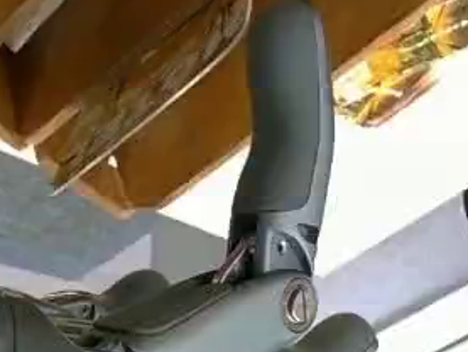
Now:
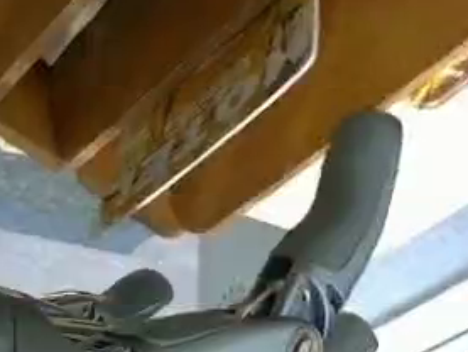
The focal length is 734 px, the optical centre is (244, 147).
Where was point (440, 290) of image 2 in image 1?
[390, 323]
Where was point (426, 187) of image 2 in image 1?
[370, 205]
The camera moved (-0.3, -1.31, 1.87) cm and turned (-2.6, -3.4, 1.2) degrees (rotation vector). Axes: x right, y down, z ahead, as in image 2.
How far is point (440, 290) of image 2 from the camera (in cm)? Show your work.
In image 1: (390, 323)
Lens distortion: small
Without the rotation = (390, 323) rotated by (2.6, 3.4, -1.2) degrees = (438, 287)
Parallax in y = 287 - 290 = -3 px, too small to triangulate
Estimated depth ~ 335.9 cm
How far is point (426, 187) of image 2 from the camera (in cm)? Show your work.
In image 1: (370, 205)
Lens distortion: small
Without the rotation = (370, 205) rotated by (2.6, 3.4, -1.2) degrees = (416, 169)
Parallax in y = 169 - 187 = -18 px
Pixels from centre = 169 - 147 = 22 px
Depth = (focal length * move down - pixels from centre * move ahead) / parallax = (734 * (-1.31) - 22 * 1.87) / (-18) = (-961.54 - 41.14) / (-18) = -1002.68 / (-18) = 55.7 cm
